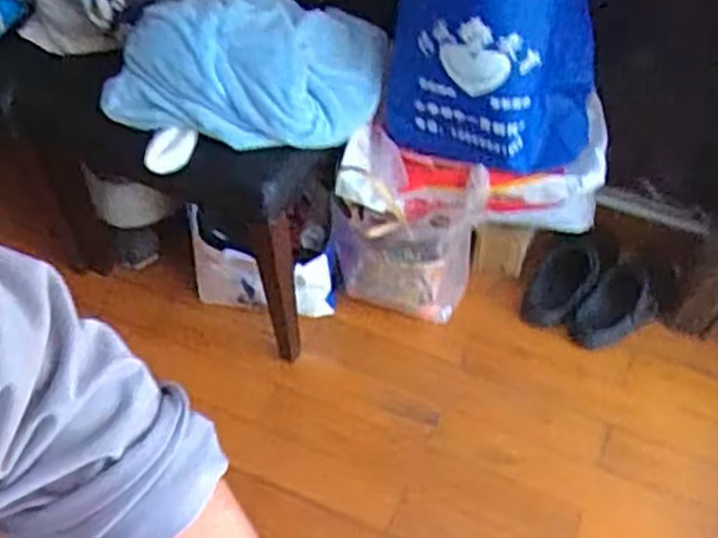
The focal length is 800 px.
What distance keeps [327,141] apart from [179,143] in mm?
235

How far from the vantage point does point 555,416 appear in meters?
1.492

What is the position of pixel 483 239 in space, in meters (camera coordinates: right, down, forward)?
(0.248, -0.058, 1.571)

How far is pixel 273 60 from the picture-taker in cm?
116.9

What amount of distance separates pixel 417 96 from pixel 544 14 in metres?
0.234

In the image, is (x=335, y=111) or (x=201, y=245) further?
(x=201, y=245)

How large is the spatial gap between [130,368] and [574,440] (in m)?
1.227

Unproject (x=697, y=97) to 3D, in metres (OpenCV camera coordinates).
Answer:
(0.659, -0.334, 1.518)

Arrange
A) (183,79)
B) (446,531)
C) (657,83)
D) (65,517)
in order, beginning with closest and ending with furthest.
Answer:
(65,517) → (183,79) → (446,531) → (657,83)

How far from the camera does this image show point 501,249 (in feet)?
5.200

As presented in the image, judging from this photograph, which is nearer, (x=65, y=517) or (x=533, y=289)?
(x=65, y=517)

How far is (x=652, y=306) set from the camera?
159.8cm

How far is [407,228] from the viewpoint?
4.585ft

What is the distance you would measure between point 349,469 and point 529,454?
33.0 cm

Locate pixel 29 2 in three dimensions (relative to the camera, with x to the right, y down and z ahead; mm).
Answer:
(-554, -451, 1375)

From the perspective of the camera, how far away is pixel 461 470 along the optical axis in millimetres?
1436

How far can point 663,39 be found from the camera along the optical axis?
1457mm

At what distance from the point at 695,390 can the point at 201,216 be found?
99.7 cm

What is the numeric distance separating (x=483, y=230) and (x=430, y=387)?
32.6cm

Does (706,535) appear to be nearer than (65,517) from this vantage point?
No

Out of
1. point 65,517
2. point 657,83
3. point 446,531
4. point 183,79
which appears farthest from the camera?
point 657,83

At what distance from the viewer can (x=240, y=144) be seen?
1246mm

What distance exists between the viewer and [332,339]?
1603 mm
